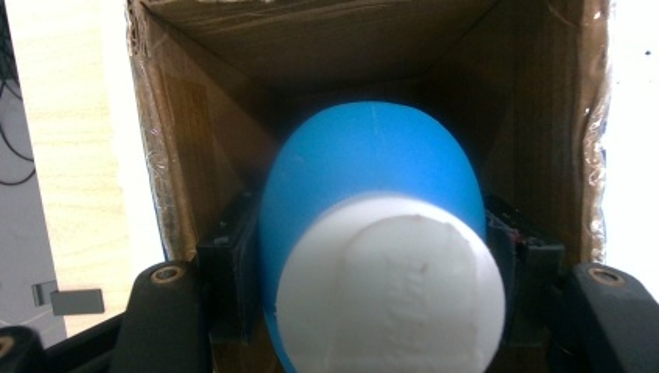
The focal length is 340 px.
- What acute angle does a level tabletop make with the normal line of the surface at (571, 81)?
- Roughly 7°
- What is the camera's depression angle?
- Roughly 80°
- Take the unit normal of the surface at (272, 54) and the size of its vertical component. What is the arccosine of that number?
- Roughly 88°
